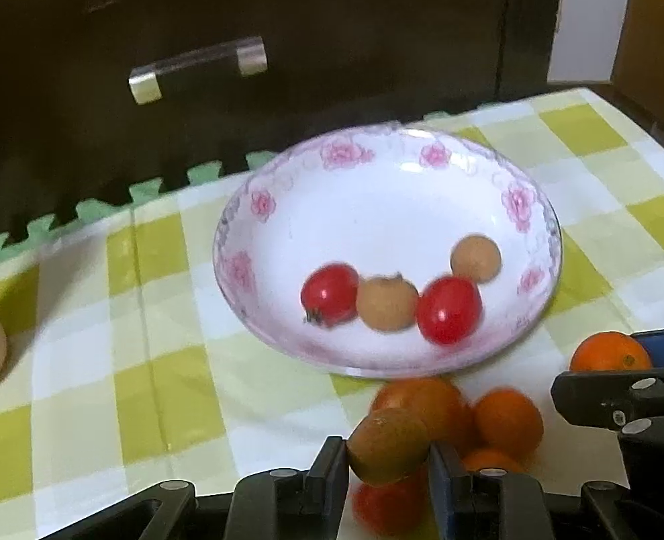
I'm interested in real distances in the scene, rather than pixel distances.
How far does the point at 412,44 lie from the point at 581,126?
15.0 centimetres

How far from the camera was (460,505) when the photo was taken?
0.321ft

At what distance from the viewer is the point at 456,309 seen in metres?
0.222

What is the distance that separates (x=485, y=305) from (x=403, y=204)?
0.091 metres

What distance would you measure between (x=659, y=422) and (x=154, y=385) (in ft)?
0.762

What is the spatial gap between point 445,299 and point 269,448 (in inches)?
4.18

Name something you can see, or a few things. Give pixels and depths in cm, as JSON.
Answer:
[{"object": "small brown fruit", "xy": [389, 444], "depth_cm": 14.0}]

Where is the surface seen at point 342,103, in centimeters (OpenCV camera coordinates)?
(0.5, -12.7, 36.7)

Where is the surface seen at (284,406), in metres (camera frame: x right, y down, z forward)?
(-0.024, 0.065, 0.235)

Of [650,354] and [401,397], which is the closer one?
[650,354]

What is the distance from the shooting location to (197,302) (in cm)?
28.4

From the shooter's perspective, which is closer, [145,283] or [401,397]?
[401,397]

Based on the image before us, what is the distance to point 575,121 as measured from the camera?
36.5 centimetres

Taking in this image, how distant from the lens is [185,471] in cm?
21.5

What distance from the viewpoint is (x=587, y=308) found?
253mm

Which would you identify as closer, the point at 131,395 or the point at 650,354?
the point at 650,354

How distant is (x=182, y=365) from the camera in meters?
0.256

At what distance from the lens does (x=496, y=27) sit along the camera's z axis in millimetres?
346
